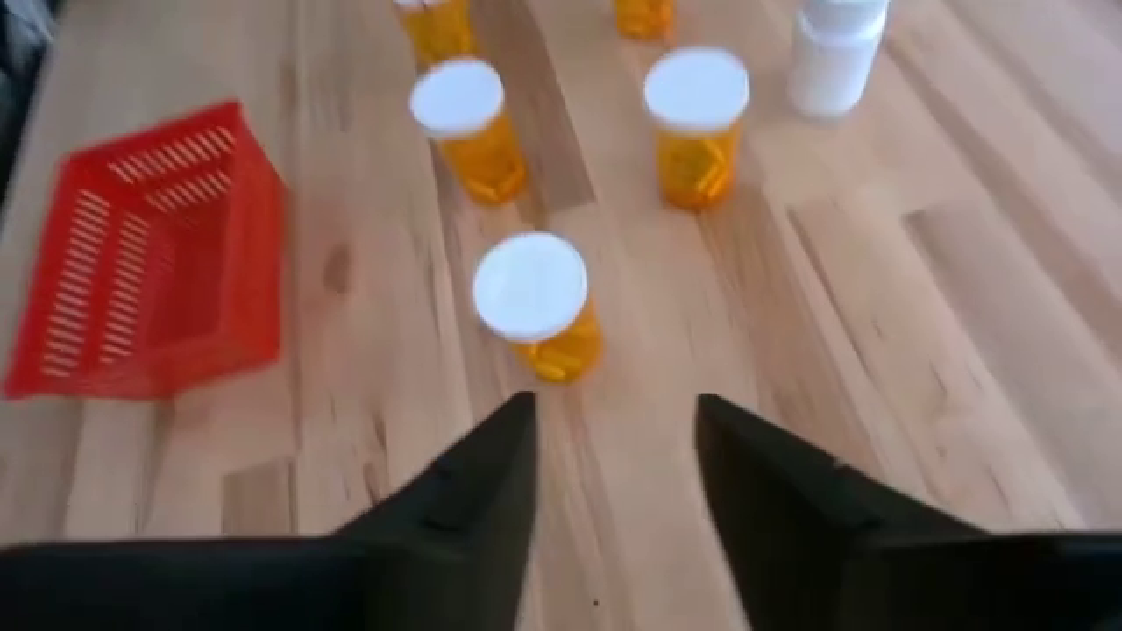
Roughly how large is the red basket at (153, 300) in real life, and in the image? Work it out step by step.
Actual size ≈ 15.0 cm
Opposite edges: (145, 132), (145, 397)
Size in pixels = 397 - 132 = 265 px
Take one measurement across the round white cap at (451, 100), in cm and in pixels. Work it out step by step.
Actual size ≈ 4.4 cm
Opposite edges: (412, 113), (500, 84)
Size in pixels = sqrt((500 - 412)^2 + (113 - 84)^2) = 93 px
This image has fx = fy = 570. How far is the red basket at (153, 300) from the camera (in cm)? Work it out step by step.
Depth = focal length * actual size / size in pixels = 570 * 15.0 / 265 = 32.3 cm
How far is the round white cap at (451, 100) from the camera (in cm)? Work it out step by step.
Depth = focal length * actual size / size in pixels = 570 * 4.4 / 93 = 27.0 cm
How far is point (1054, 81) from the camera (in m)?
0.285
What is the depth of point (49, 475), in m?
0.304
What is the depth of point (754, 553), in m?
0.081
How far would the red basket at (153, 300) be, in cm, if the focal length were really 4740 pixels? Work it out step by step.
Depth = focal length * actual size / size in pixels = 4740 * 15.0 / 265 = 268.3 cm
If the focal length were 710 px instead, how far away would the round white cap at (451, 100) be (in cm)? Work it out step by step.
Depth = focal length * actual size / size in pixels = 710 * 4.4 / 93 = 33.6 cm
